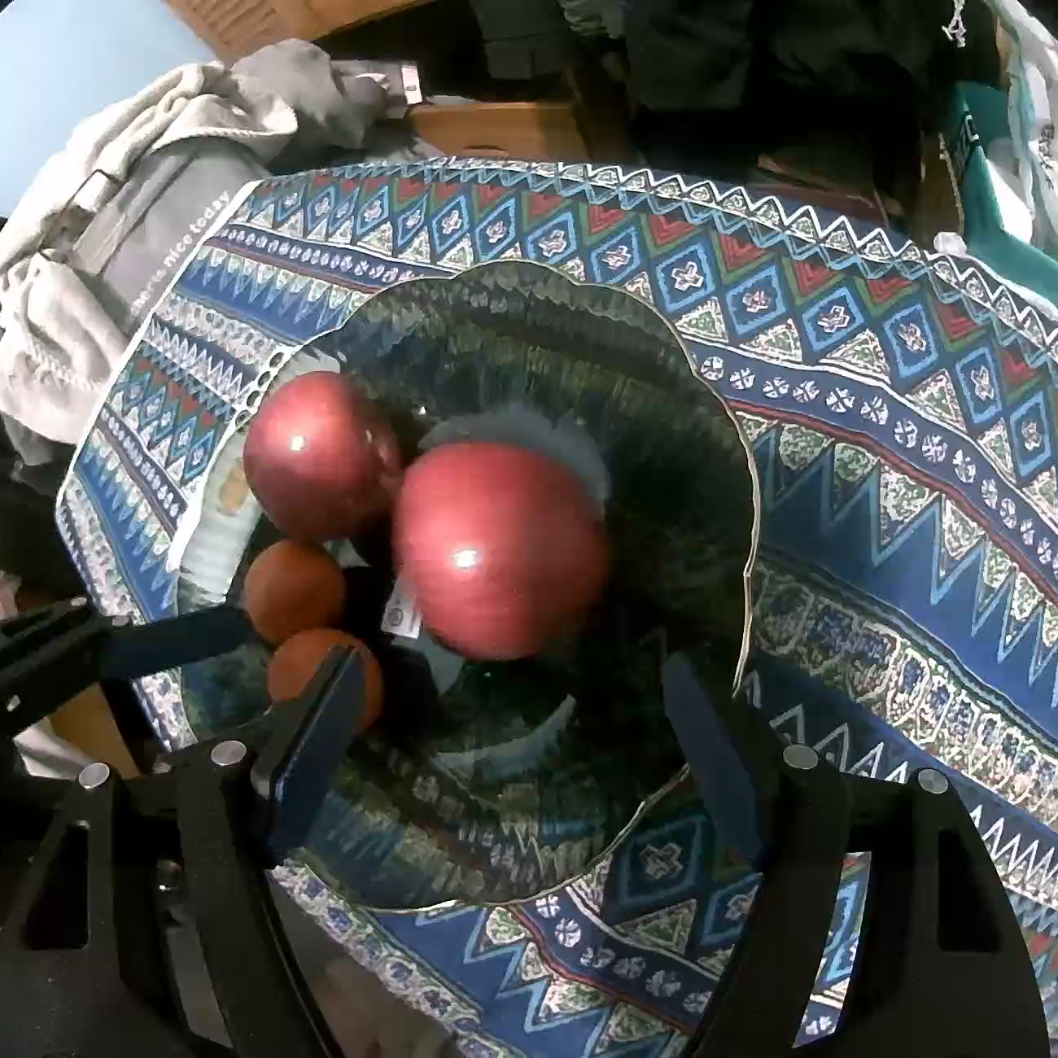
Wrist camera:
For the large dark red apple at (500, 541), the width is 2.4 in.
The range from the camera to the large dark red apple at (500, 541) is 5.1 in.
